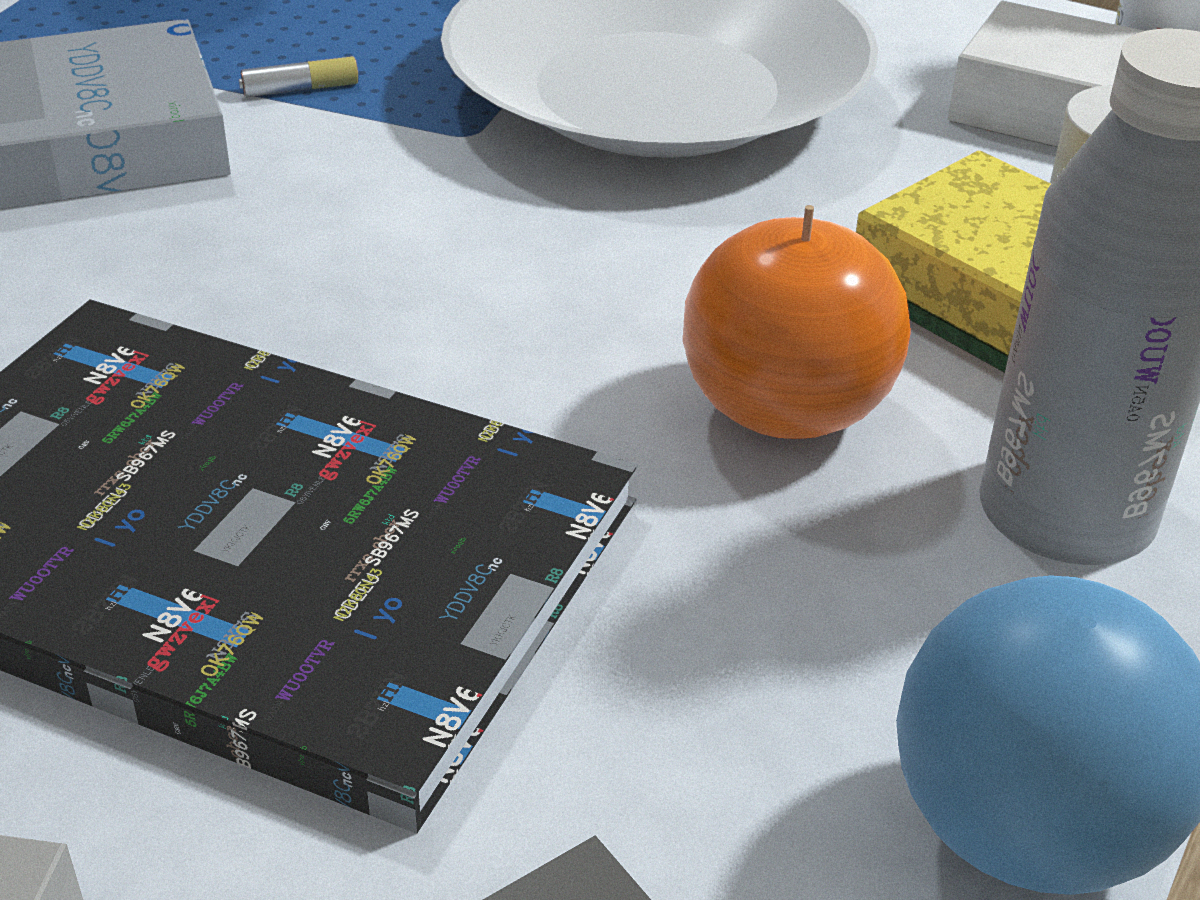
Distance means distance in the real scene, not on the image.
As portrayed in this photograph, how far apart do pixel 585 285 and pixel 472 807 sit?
8.47 inches

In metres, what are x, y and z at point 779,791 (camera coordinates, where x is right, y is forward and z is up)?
(0.041, 0.380, -0.079)

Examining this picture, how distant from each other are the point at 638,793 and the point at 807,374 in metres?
0.13

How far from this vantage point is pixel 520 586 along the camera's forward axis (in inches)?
16.18

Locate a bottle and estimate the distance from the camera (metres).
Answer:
[1108, 325], 0.394 metres

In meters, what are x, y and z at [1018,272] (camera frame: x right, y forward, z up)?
(0.127, 0.498, 0.054)

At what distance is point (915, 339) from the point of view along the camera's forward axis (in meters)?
0.52

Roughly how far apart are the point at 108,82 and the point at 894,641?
0.35 meters

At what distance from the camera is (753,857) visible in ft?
1.20

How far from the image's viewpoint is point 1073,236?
1.280 ft

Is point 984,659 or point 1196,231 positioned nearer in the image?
point 984,659

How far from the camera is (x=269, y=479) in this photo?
0.44m

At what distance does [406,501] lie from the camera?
43.5cm

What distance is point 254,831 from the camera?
36.8 centimetres

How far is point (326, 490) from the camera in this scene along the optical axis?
1.436 ft

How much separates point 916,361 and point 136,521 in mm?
239

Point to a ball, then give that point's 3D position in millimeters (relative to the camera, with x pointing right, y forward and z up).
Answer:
[1054,734], at (88, 320, -55)

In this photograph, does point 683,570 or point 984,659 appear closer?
point 984,659

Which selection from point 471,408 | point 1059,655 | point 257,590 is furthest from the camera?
point 471,408
